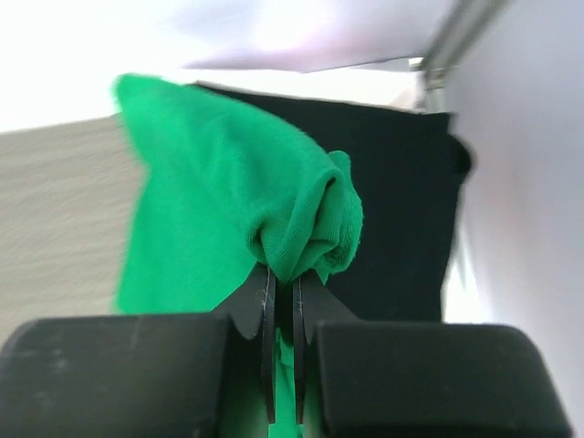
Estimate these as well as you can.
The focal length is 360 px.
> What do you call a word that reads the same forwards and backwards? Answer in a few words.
A palindrome
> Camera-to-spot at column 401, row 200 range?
approximately 298 millimetres
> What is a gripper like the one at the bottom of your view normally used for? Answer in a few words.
Grasping and holding objects
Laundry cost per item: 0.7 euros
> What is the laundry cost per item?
The laundry cost is 0.7 euros per item.
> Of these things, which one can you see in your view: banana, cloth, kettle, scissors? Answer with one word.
Cloth
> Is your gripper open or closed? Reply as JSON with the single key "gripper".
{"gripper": "closed"}
